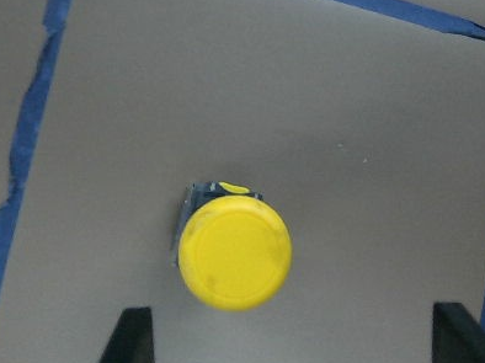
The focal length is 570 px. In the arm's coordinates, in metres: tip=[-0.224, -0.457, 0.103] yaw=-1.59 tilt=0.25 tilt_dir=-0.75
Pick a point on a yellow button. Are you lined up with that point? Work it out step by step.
Yellow button: pixel (235, 244)
Where the gripper would land: (269, 306)
Error right in the image ≈ -0.011 m
Error up in the image ≈ 0.021 m
Image right, in the arm's axes = (cos(yaw), sin(yaw)) = (cos(-1.59), sin(-1.59)) = (-0.019, -1.000)
Image up, in the arm's axes = (-sin(yaw), cos(yaw)) = (1.000, -0.019)
Move = error right · image right + error up · image up = -0.011 · (-0.019, -1.000) + 0.021 · (1.000, -0.019) = (0.021, 0.011) m
Target = tip + move = (-0.224, -0.457) + (0.021, 0.011) = (-0.203, -0.446) m
Distance to move = √(0.021² + 0.011²) = 0.024 m
Lined up (within 0.02 m)? 0.024 ≥ 0.02, so no
